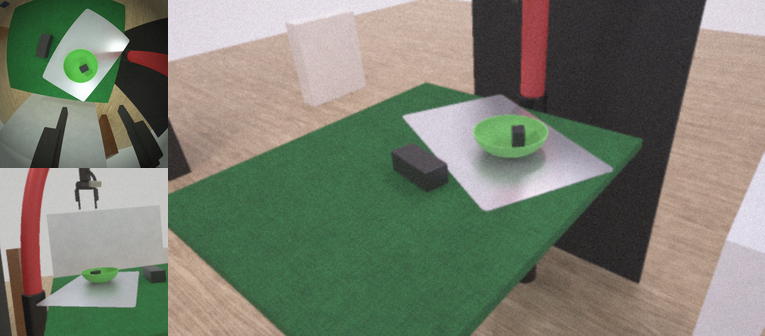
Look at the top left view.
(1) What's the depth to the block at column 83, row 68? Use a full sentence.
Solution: In camera coordinates, the block at column 83, row 68 has a depth of 0.370 meters.
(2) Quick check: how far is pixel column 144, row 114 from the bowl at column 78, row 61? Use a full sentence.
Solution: Measured in 3D, the distance from pixel column 144, row 114 to the bowl at column 78, row 61 is 0.600 meters.
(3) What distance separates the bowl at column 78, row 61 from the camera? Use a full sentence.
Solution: The camera is separated from the bowl at column 78, row 61 by 0.400 meters.
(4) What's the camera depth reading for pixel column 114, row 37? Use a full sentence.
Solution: From the lens, pixel column 114, row 37 is about 0.351 meters away.
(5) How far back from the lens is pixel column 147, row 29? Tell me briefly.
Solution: Pixel column 147, row 29 sits 0.350 meters from the camera.
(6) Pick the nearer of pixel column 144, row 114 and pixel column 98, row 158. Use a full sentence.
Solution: The nearer to the camera, of pixel column 144, row 114 and pixel column 98, row 158, is pixel column 98, row 158.
